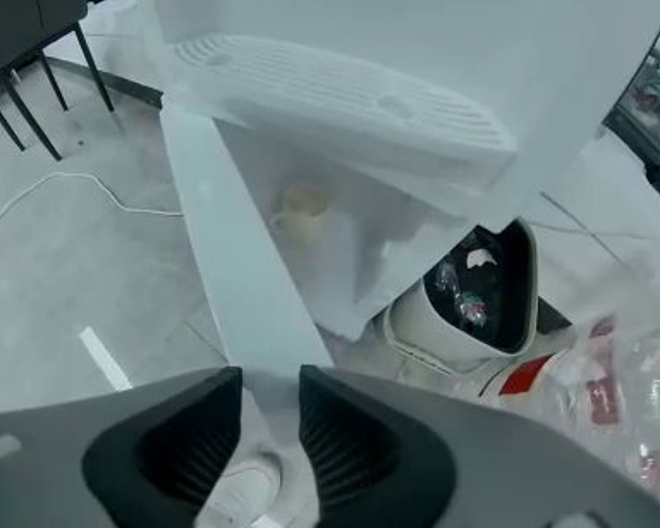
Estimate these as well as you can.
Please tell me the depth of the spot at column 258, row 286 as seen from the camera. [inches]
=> Roughly 5.0in.
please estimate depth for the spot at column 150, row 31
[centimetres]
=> 11.8cm from the camera.
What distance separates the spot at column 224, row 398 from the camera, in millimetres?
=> 91mm from the camera.
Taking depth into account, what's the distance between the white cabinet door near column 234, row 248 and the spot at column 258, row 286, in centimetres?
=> It's about 2.4cm.
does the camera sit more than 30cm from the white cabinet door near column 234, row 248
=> nope
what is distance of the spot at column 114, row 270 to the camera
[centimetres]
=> Roughly 47.8cm.
